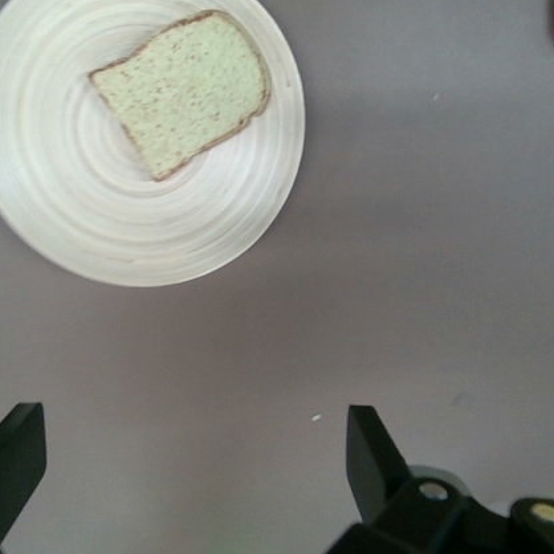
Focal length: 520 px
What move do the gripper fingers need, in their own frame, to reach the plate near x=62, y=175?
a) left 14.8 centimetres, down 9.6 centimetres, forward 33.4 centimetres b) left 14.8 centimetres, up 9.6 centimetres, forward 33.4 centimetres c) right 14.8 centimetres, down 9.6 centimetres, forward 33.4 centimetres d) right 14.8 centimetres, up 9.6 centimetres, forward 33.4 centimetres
b
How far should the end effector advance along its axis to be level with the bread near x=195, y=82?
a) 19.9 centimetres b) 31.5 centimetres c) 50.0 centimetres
b
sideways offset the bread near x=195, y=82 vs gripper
Left 2.0 centimetres
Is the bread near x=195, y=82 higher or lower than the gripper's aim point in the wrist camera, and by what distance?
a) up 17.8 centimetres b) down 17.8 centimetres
a
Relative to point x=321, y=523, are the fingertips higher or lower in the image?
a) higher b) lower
a
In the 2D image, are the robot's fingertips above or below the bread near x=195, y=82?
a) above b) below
b
